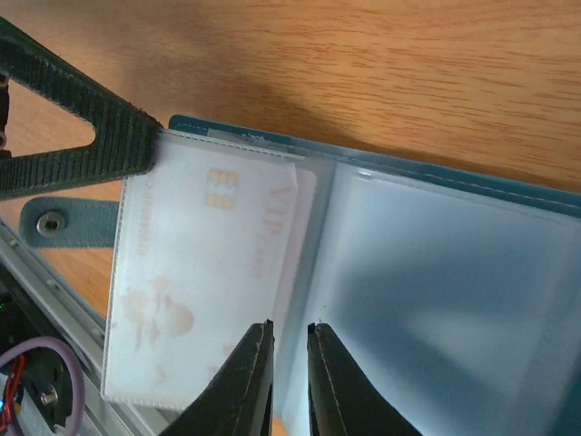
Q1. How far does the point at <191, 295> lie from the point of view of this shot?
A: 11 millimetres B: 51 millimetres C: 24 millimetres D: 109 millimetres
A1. D: 109 millimetres

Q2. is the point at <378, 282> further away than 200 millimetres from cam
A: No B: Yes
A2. A: No

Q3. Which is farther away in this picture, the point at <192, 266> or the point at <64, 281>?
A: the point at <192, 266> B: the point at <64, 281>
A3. B: the point at <64, 281>

